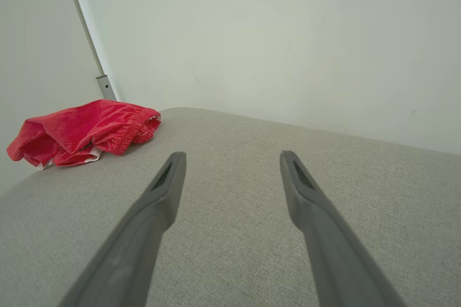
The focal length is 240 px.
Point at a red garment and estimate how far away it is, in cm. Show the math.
Pixel: (108, 124)
Edge pixels: (77, 107), (90, 160)
Size in the image = sqrt((90 - 77)^2 + (160 - 107)^2) = 55 px
Physical size ≈ 10.1 cm
Distance from the camera = focal length * physical size / size in the image = 240 * 10.1 / 55 = 44.1 cm
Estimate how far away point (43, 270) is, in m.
0.249
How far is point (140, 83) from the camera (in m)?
0.892
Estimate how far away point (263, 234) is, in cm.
23.2
